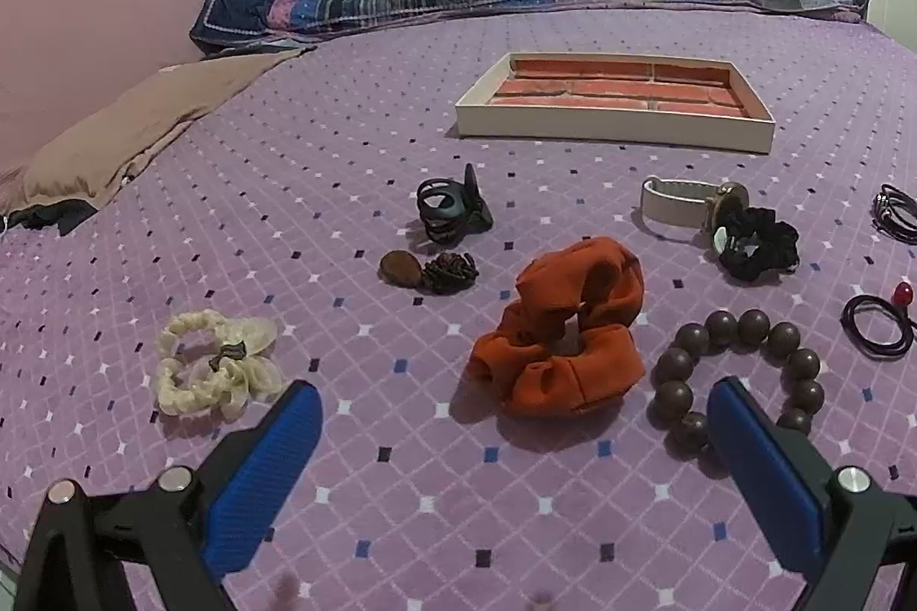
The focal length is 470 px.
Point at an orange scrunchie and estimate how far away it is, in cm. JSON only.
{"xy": [561, 330], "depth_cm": 23.0}
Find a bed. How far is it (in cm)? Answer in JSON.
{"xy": [588, 544], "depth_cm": 17.0}
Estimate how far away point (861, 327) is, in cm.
23.1
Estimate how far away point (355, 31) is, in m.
1.183
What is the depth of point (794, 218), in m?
0.324
